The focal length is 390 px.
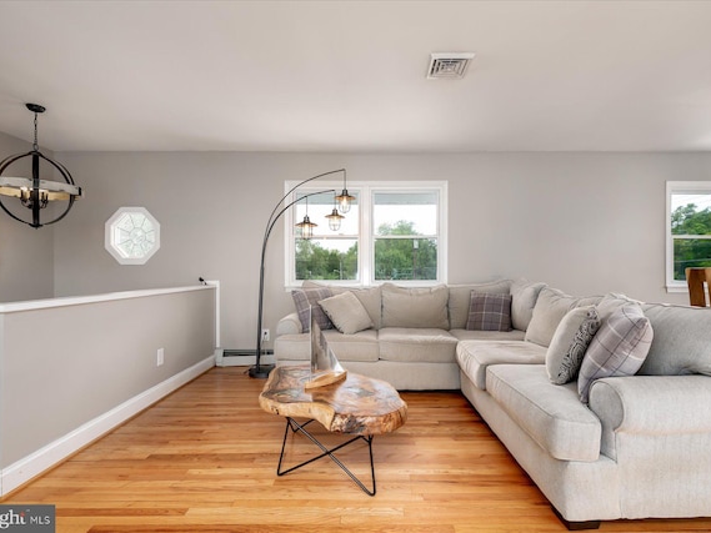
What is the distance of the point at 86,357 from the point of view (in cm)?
249

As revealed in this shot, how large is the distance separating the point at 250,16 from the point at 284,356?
2.55 metres

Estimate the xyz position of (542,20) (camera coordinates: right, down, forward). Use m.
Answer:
(0.99, -1.30, 2.05)

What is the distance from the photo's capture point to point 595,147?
426 cm

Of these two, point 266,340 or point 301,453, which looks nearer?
point 301,453

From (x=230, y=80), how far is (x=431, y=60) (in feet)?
4.55

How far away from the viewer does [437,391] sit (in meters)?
3.44

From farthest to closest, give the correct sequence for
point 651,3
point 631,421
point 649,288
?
point 649,288 > point 651,3 > point 631,421

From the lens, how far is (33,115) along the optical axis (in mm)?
3514

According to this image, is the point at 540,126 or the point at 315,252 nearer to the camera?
the point at 540,126

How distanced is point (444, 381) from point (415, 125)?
2302 mm

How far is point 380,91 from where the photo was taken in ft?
9.58

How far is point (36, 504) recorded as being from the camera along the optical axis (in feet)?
6.11

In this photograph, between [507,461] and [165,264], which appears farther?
[165,264]

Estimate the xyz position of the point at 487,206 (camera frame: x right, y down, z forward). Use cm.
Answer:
(152, -69, 448)

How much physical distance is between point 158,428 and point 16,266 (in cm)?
269

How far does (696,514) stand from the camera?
156 centimetres

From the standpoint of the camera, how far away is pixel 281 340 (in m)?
3.53

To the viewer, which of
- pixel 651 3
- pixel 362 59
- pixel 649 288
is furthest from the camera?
pixel 649 288

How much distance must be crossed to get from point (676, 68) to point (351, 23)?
2174mm

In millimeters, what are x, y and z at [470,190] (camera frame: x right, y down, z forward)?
(1323, -874, 4485)

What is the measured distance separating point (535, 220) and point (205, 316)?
12.5 ft

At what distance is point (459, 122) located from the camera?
3.54 meters
